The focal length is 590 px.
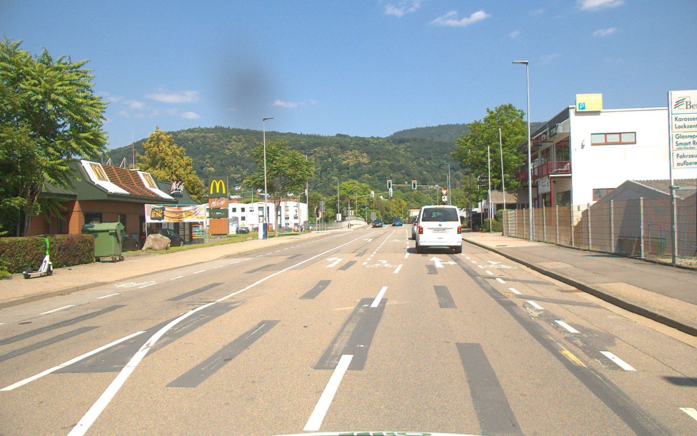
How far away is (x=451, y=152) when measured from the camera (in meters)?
55.1

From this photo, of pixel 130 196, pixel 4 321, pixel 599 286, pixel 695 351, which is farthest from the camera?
pixel 130 196

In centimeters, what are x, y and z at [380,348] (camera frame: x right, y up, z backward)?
(31, -149, -683)

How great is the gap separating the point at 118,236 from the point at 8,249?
5.71 metres

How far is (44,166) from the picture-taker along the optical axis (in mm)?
19187

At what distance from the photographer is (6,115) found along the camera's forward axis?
1740cm

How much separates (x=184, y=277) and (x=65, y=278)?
353 cm

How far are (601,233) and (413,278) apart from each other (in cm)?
965

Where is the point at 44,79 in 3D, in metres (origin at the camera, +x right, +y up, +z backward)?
(-10.03, 4.18, -18.96)

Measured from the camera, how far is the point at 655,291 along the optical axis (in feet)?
35.2

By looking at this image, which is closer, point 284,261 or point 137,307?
point 137,307

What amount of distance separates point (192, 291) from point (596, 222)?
48.7ft

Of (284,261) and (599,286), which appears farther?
(284,261)

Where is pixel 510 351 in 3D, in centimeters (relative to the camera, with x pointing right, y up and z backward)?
(178, -149, -669)

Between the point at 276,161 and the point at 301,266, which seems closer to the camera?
the point at 301,266

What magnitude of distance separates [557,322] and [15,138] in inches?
616

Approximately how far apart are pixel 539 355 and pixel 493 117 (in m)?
49.0

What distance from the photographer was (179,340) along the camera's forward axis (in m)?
7.41

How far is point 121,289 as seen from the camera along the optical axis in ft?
47.2

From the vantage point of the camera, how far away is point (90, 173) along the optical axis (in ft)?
115

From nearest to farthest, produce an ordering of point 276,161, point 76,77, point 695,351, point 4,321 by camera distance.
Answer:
point 695,351, point 4,321, point 76,77, point 276,161

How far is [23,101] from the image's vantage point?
18.1m

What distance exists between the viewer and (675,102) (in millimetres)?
16087
